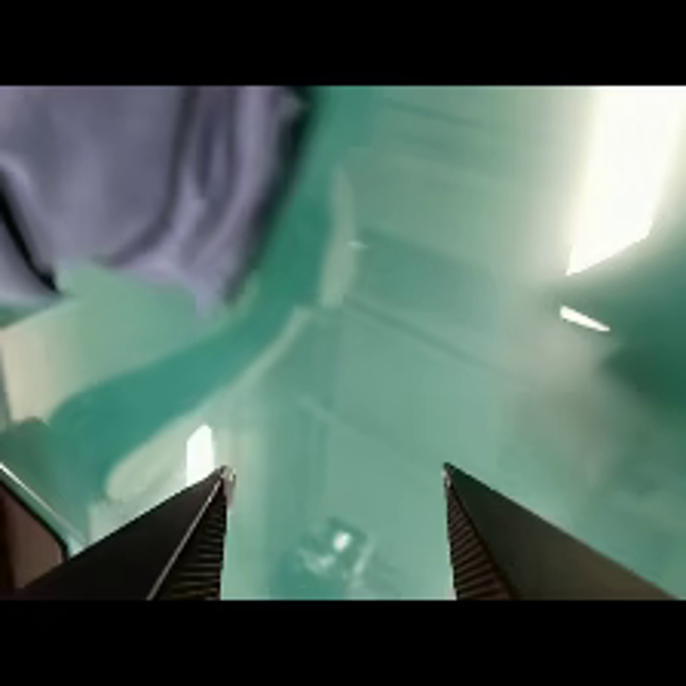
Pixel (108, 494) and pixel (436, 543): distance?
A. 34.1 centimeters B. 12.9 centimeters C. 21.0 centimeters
C
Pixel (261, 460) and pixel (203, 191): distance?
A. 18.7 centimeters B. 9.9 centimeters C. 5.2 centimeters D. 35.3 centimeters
B
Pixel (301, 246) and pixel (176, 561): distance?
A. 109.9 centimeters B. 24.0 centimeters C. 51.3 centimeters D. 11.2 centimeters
D
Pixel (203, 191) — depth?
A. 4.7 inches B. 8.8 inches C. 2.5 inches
B
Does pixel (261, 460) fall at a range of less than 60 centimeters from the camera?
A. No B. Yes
B
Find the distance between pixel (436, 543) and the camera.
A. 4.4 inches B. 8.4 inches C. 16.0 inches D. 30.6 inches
B
